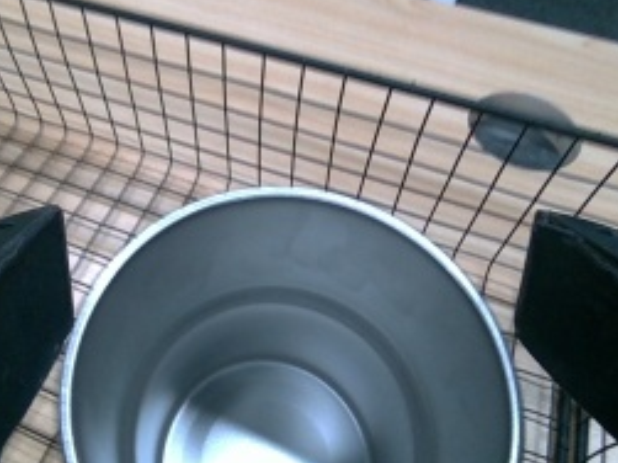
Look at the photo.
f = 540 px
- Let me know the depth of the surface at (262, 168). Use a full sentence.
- Seen from the camera, the surface at (262, 168) lies at a depth of 228mm.
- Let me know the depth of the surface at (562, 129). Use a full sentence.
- Seen from the camera, the surface at (562, 129) lies at a depth of 152mm.
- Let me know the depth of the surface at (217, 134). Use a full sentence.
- Seen from the camera, the surface at (217, 134) lies at a depth of 237mm.
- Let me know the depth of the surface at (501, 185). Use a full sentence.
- Seen from the camera, the surface at (501, 185) lies at a depth of 235mm.
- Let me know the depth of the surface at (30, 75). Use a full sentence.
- Seen from the camera, the surface at (30, 75) lies at a depth of 241mm.
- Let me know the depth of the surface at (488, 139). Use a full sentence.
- Seen from the camera, the surface at (488, 139) lies at a depth of 248mm.
